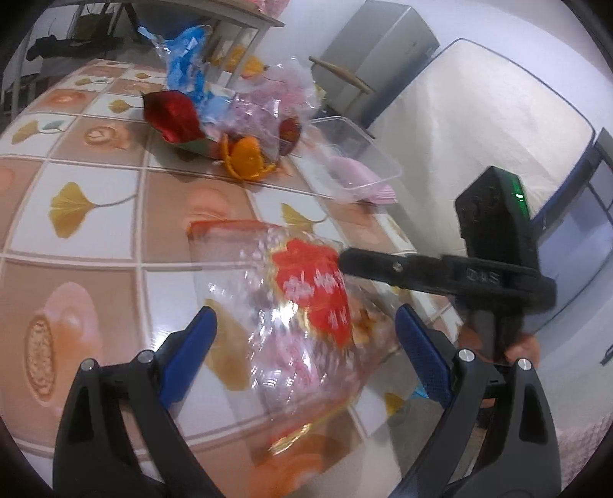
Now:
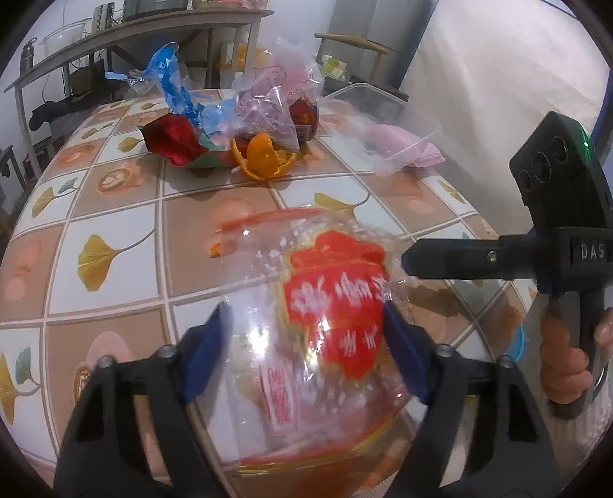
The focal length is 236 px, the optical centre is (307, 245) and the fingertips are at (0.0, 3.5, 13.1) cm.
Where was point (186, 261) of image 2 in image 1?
[162, 233]
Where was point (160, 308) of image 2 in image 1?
[131, 270]
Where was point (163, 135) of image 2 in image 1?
[161, 109]
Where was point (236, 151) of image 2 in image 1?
[225, 146]
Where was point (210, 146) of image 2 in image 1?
[206, 133]
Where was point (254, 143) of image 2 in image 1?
[243, 144]
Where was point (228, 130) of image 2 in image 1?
[221, 124]
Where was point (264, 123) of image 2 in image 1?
[255, 128]
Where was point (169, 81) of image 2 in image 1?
[189, 60]
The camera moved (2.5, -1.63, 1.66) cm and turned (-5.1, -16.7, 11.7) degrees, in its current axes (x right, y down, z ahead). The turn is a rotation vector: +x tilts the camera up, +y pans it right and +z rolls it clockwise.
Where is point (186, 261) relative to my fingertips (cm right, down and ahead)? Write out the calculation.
Same point in image 1: (162, 233)
Lens distortion: too large to triangulate
Estimated depth ≈ 14.0 cm
Right of the camera ≈ -8.0 cm
Down from the camera ≈ 1.1 cm
Offset = (right, down, depth) - fingertips = (-8.0, 1.1, 14.0) - (0.0, 3.5, 13.1) = (-8.0, -2.4, 0.9) cm
If I closed now, would that point be between the fingertips? no
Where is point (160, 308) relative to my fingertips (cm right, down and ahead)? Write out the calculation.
Same point in image 1: (131, 270)
Lens distortion: large, but it mostly cancels out here
Corrected for the turn = (131, 270) rotated by (5.1, 16.7, -11.7) degrees = (227, 270)
Shift in x = 227 - 160 = 67 px
Pixels from centre = 227 - 307 = -80 px
Depth = (focal length * move right - pixels from centre * move ahead) / shift = (236 * 2.5 - (-80) * 1.66) / 67 = (590 - (-132.8)) / 67 = 722.8 / 67 = 10.8 cm
Right of the camera ≈ -8.1 cm
Down from the camera ≈ 3.5 cm
Offset = (right, down, depth) - fingertips = (-8.1, 3.5, 10.8) - (0.0, 3.5, 13.1) = (-8.1, 0.0, -2.3) cm
If I closed now, would that point be between the fingertips? no
